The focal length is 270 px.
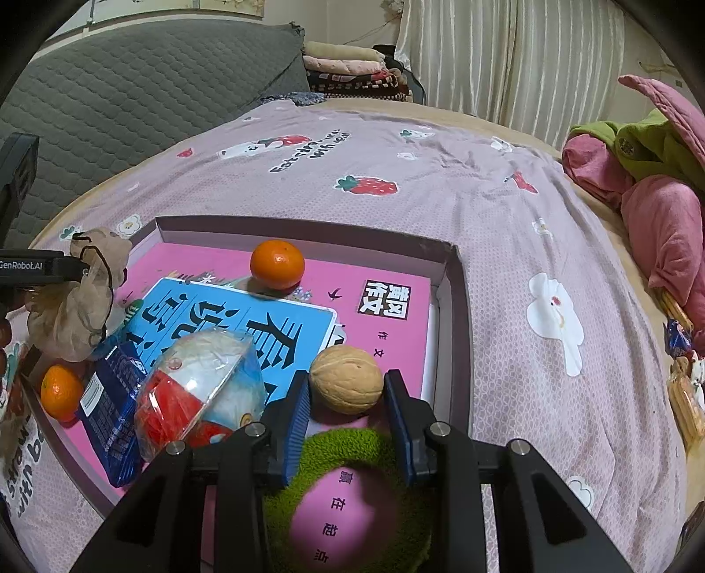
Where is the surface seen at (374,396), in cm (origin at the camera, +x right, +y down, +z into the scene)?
(1.0, 3.5, 10.2)

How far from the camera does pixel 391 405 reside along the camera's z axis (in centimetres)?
9.5

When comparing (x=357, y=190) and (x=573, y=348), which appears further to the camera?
(x=357, y=190)

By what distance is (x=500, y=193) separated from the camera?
32.0 centimetres

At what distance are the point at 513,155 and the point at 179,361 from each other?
69.3 centimetres

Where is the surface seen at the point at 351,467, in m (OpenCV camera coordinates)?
(0.001, 0.069, 0.103)

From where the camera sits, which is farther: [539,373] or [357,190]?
[357,190]

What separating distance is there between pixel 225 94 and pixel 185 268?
1057mm

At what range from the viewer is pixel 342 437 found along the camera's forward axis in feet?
0.323

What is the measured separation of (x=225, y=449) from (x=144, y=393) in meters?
0.046

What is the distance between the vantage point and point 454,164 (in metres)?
0.387

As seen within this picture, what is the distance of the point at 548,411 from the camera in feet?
0.383

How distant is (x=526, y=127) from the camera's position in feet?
5.352

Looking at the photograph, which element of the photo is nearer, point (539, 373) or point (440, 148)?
point (539, 373)

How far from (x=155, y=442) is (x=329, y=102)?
1513 millimetres

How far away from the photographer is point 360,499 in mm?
92

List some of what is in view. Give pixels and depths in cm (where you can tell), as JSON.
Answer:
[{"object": "blue book", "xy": [246, 317], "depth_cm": 16.7}, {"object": "blue packet", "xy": [112, 410]}, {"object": "grey padded headboard", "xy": [132, 110]}, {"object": "walnut", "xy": [346, 385], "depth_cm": 9.9}, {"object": "red-and-white egg toy", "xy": [198, 383], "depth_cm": 8.5}, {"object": "tray", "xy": [308, 227], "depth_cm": 20.0}]

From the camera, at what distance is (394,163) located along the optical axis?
37.0cm
